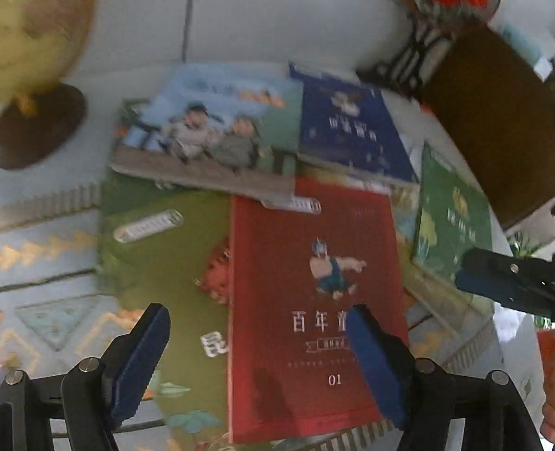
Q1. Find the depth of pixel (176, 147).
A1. 9.9 in

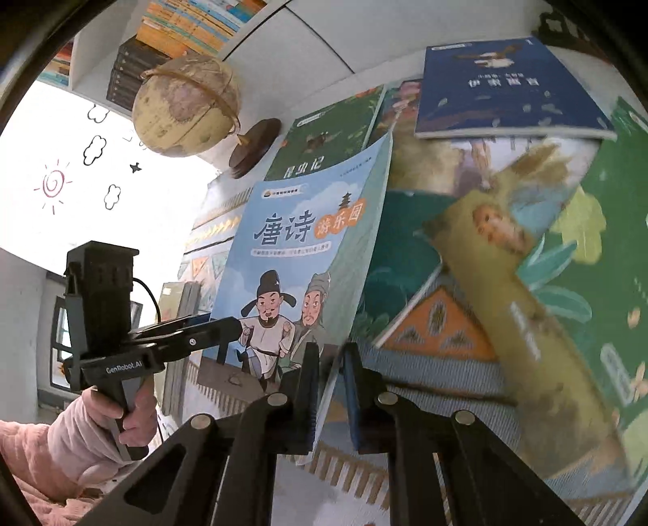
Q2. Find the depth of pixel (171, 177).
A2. 55.4 in

